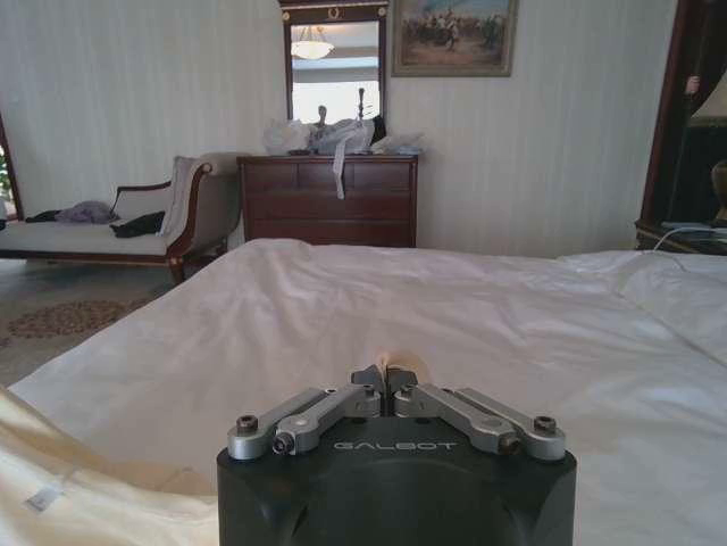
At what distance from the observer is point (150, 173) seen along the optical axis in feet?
11.53

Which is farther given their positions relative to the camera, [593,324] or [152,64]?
[152,64]

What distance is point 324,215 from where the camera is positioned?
9.598ft

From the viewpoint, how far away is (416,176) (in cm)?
278.8

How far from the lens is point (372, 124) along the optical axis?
2860mm

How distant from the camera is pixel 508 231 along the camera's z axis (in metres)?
3.29

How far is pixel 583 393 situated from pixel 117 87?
3841 mm

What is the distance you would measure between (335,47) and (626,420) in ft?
10.15

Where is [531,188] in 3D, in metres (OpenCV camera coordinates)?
(1.240, -0.631, 3.182)

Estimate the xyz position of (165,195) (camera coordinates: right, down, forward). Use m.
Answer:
(-1.490, -0.626, 3.419)

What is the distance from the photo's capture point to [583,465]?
459 mm

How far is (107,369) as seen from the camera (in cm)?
65.2

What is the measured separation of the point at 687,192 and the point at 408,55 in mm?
2052

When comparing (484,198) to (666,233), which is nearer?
(666,233)

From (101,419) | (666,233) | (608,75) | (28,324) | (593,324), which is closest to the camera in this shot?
(101,419)

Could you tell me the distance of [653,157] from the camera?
2947mm

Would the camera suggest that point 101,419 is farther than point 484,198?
No

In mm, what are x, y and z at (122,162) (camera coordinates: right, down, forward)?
(-1881, -909, 3516)

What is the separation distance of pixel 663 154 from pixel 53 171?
456.3 cm

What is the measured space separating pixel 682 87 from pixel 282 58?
2.63 m

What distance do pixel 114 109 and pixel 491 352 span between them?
3.69 m

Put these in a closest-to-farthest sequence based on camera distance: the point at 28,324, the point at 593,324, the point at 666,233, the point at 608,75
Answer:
the point at 593,324 < the point at 666,233 < the point at 28,324 < the point at 608,75

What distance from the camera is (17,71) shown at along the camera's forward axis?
3421 mm
